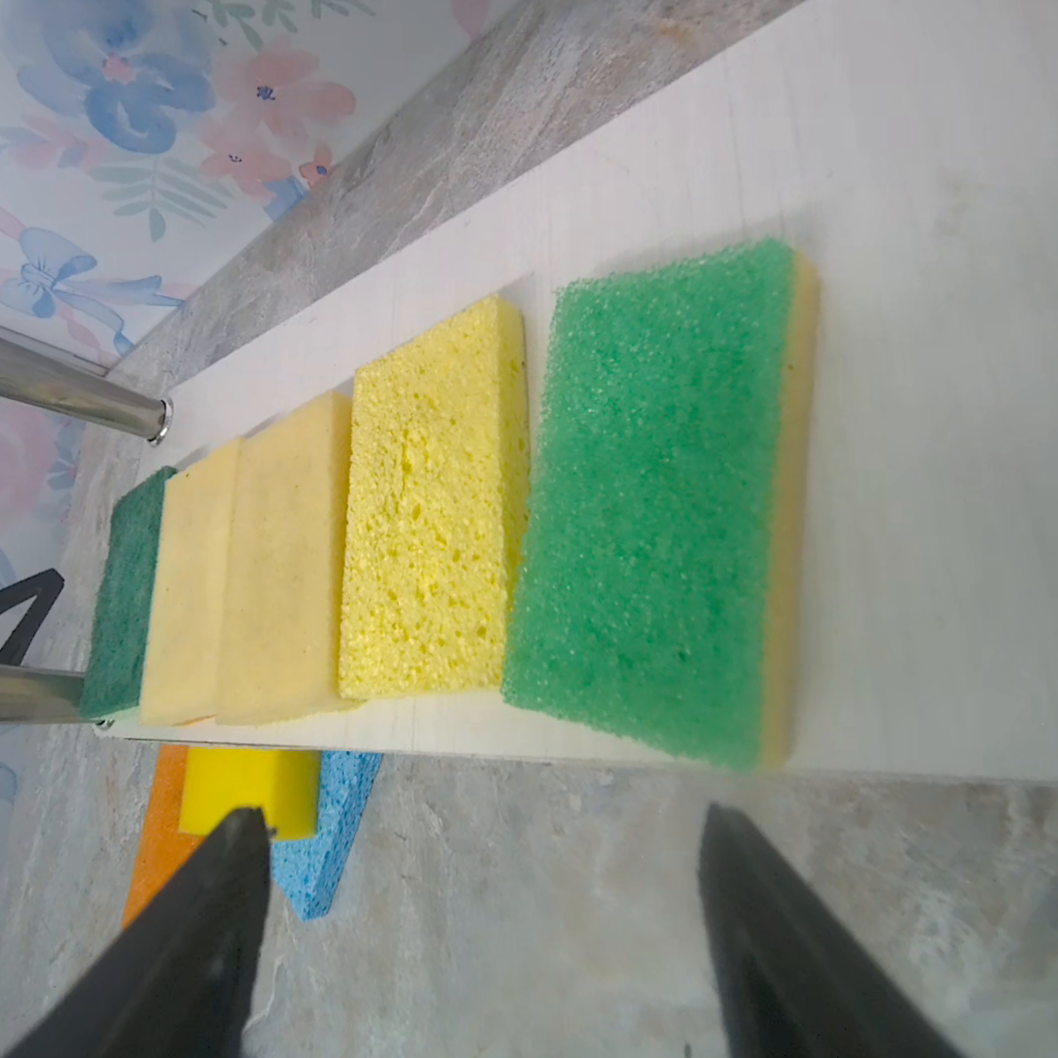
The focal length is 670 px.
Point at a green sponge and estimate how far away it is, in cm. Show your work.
Pixel: (650, 640)
Edges: (642, 741), (681, 262)
Size in the image = sqrt((681 - 642)**2 + (741 - 262)**2) = 481 px
True size ~ 11.4 cm
Distance = focal length * true size / size in the image = 670 * 11.4 / 481 = 15.9 cm
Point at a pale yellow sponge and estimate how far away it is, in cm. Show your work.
Pixel: (436, 505)
Edges: (427, 692), (445, 321)
Size in the image = sqrt((445 - 427)**2 + (692 - 321)**2) = 371 px
True size ~ 12.0 cm
Distance = focal length * true size / size in the image = 670 * 12.0 / 371 = 21.7 cm
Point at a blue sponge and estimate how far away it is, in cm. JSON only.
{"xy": [309, 860], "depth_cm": 31.6}
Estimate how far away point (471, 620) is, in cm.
20.1
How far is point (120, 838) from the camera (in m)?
0.46
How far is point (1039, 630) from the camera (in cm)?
12.5
